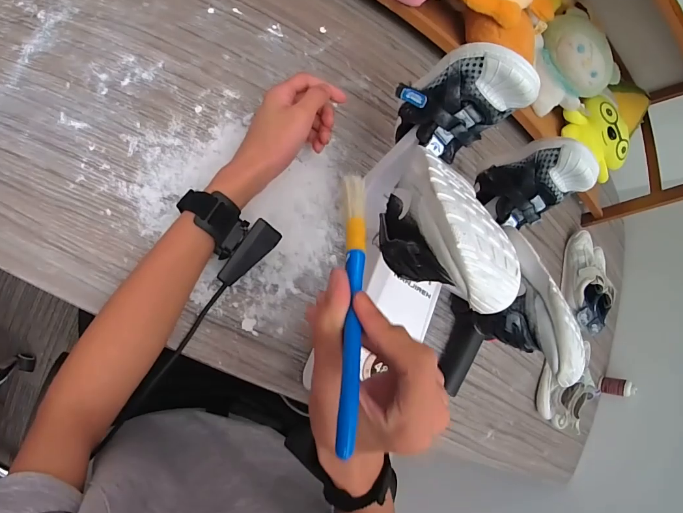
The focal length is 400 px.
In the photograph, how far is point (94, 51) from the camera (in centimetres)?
33.7

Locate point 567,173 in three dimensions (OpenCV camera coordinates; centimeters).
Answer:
(23.8, -8.8, 36.2)

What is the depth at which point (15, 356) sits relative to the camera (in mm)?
772

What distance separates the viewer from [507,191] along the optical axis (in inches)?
16.17

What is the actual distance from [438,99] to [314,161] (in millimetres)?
169

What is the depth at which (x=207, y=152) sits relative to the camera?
393mm

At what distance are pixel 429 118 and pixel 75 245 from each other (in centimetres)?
35.1

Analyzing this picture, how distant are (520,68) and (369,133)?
24.2 cm

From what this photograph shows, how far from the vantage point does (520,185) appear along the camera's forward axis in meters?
0.40

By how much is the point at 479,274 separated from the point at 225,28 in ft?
1.34

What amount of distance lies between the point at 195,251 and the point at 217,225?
0.03 m

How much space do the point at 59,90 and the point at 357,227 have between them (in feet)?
1.13

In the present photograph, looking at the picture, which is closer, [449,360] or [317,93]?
[317,93]

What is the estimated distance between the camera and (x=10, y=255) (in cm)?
28.1

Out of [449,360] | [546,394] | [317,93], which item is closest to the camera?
[317,93]

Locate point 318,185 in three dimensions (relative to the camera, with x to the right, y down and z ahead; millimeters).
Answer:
(-25, -81, 455)

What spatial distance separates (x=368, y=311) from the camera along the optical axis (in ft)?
0.70

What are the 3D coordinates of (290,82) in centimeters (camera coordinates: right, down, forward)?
(-4.4, -18.1, 38.7)

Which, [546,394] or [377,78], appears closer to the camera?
[377,78]

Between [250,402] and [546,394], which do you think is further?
[546,394]

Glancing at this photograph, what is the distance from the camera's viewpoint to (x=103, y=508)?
0.19m

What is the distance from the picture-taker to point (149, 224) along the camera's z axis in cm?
35.5

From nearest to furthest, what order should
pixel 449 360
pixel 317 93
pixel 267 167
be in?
pixel 267 167 < pixel 317 93 < pixel 449 360
